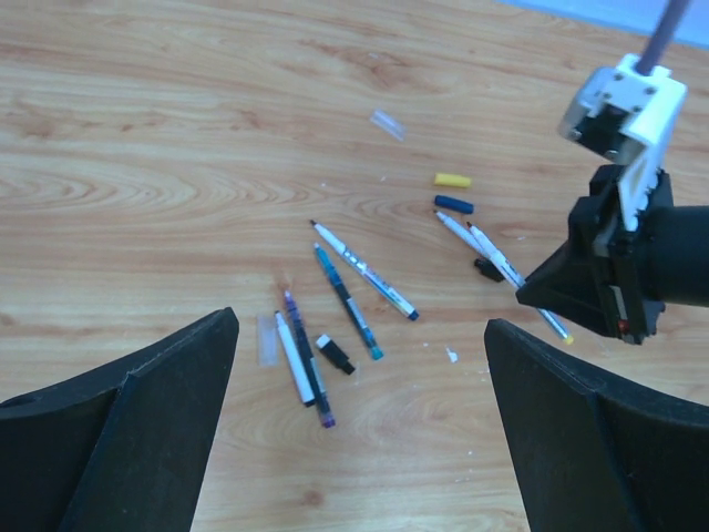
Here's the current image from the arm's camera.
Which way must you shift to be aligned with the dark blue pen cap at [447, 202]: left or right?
right
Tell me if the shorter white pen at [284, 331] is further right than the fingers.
No.
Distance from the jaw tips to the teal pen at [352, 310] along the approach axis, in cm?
14.0
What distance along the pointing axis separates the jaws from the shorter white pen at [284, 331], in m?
0.113
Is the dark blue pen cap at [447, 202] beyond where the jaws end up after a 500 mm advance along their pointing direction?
No.
